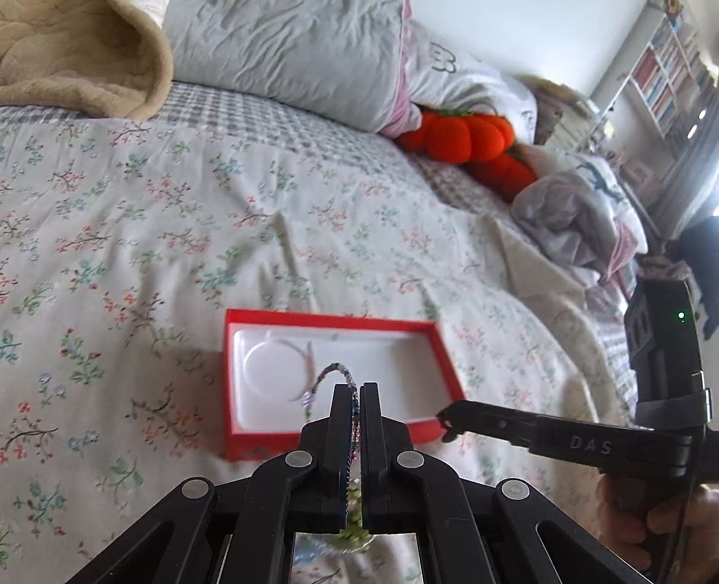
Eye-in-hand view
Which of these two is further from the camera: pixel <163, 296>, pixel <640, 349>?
pixel <163, 296>

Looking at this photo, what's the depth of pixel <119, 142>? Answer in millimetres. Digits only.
313

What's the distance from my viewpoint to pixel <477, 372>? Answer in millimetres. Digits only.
368

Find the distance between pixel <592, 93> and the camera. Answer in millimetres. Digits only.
1077

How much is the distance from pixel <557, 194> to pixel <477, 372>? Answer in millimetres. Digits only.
574

